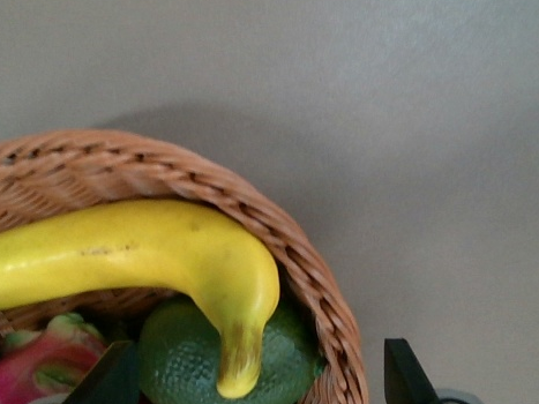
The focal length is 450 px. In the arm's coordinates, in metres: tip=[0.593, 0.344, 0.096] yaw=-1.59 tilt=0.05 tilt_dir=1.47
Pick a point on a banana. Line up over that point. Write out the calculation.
Banana: pixel (176, 244)
Where the gripper would land: (260, 350)
Gap right in the image ≈ -0.035 m
Gap up in the image ≈ 0.035 m
Image right, in the arm's axes = (cos(yaw), sin(yaw)) = (cos(-1.59), sin(-1.59)) = (-0.019, -1.000)
Image up, in the arm's axes = (-sin(yaw), cos(yaw)) = (1.000, -0.019)
Move = gap right * image right + gap up * image up = -0.035 * (-0.019, -1.000) + 0.035 * (1.000, -0.019) = (0.036, 0.034) m
Target = tip + move = (0.593, 0.344) + (0.036, 0.034) = (0.629, 0.378) m
Length of the move = sqrt(0.036^2 + 0.034^2) = 0.050 m
Lined up before moving (within 0.02 m)? 0.050 >= 0.02, so no
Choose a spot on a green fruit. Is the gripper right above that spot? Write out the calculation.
Green fruit: pixel (178, 341)
Where the gripper would land: (260, 350)
Gap right in the image ≈ -0.037 m
Gap up in the image ≈ -0.007 m (as if seen from straight overhead; perspective puts the point's pixel above the landing spot)
Image right, in the arm's axes = (cos(yaw), sin(yaw)) = (cos(-1.59), sin(-1.59)) = (-0.019, -1.000)
Image up, in the arm's axes = (-sin(yaw), cos(yaw)) = (1.000, -0.019)
Move = gap right * image right + gap up * image up = -0.037 * (-0.019, -1.000) + (-0.007) * (1.000, -0.019) = (-0.006, 0.037) m
Target = tip + move = (0.593, 0.344) + (-0.006, 0.037) = (0.587, 0.381) m
Length of the move = sqrt((-0.006)^2 + 0.037^2) = 0.037 m
Lined up (within 0.02 m)? 0.037 >= 0.02, so no
